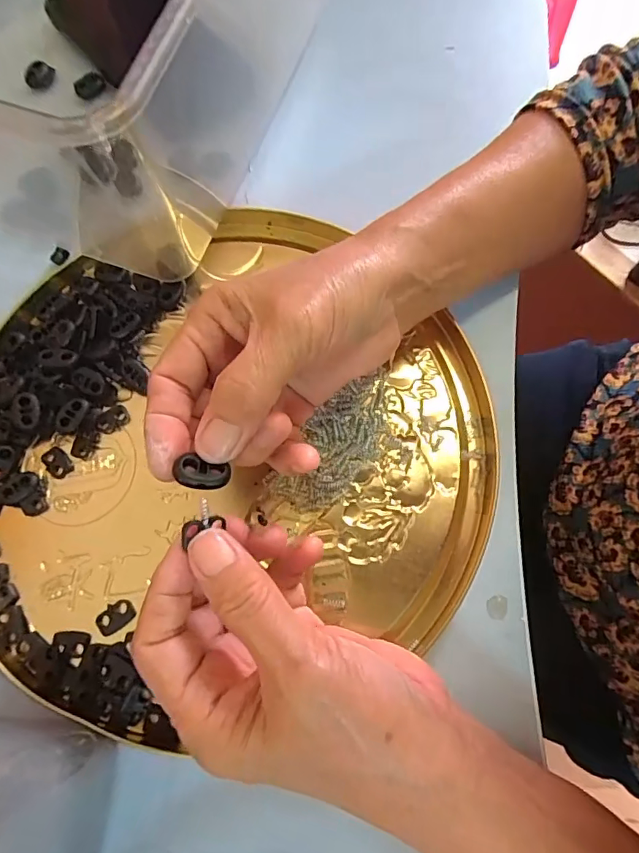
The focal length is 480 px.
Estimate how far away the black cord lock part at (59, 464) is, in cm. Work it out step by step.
Edges: (46, 451), (66, 476)
Real span ~ 1.8 cm
Span in pixels = sqrt((66 - 46)**2 + (476 - 451)**2) = 32 px
Distance = focal length * real span / span in pixels = 480 * 1.8 / 32 = 27.0 cm
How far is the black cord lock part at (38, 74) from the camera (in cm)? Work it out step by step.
Edges: (24, 76), (55, 76)
Real span ~ 2.3 cm
Span in pixels = 55 - 24 = 31 px
Distance = focal length * real span / span in pixels = 480 * 2.3 / 31 = 35.6 cm
